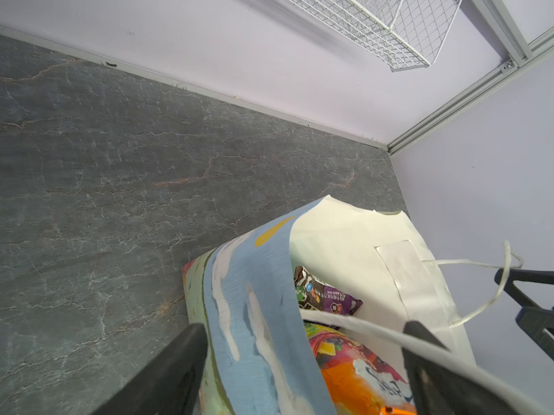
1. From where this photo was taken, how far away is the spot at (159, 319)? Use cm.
Roughly 31.7 cm
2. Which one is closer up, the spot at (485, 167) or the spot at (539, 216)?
The spot at (539, 216)
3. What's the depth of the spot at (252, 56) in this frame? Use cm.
Roughly 45.3 cm
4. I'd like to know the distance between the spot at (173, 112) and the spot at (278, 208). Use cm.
Roughly 24.7 cm
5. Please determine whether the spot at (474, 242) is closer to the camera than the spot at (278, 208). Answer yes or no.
No
